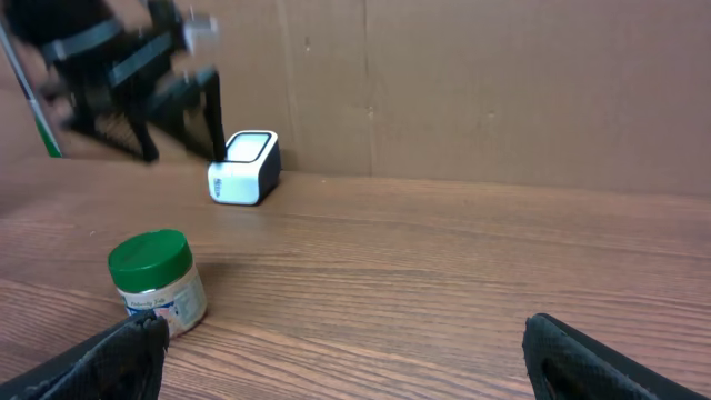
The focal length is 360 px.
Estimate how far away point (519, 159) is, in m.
0.568
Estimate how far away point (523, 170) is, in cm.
57.4
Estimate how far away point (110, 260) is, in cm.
31.0
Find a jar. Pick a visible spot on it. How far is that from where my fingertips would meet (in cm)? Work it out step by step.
Where the fingertips would meet: at (351, 331), depth ≈ 9.5 cm
Jar: at (151, 266), depth ≈ 29.7 cm
Forward = object depth - fingertip depth = 29.7 - 9.5 = 20.2 cm
Right of the fingertips ≈ -16.6 cm
Down from the fingertips ≈ 2.1 cm
Straight-line distance = √(forward² + right² + down²) = √(20.2² + (-16.6)² + 2.1²) = 26.2 cm
